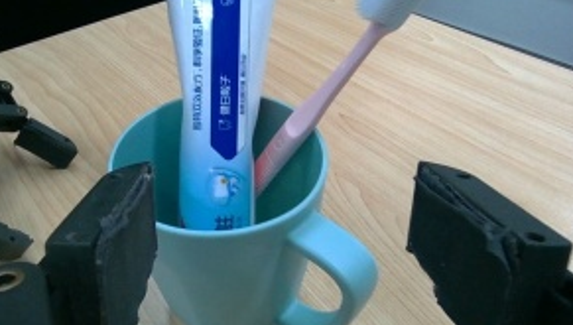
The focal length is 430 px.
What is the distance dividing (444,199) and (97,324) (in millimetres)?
68

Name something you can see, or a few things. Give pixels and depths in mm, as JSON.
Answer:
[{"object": "blue-and-white plastic toothpaste tube", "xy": [225, 69], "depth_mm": 160}, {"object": "slim pink toothbrush", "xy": [343, 69], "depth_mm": 162}]

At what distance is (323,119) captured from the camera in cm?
35.5

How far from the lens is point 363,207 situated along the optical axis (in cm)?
28.4

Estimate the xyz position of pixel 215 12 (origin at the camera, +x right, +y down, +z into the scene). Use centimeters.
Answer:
(-2.6, -5.5, 15.7)

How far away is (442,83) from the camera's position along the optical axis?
0.40m

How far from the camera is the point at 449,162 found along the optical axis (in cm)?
31.9

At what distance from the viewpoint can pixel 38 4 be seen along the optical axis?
2.558 feet

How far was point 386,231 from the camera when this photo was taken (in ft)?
0.89

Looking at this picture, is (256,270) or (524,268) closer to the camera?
(524,268)

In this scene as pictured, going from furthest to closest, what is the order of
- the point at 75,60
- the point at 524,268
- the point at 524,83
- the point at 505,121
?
the point at 75,60 → the point at 524,83 → the point at 505,121 → the point at 524,268

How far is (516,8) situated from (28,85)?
5.110 feet

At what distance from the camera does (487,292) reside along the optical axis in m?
0.08

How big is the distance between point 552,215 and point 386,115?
0.445 feet

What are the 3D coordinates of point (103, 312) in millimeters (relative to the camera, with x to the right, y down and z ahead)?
(-30, 24, 66)

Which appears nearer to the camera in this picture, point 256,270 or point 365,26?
point 256,270

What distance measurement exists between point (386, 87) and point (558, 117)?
5.30 inches

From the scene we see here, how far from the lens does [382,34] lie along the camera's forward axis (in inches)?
5.80
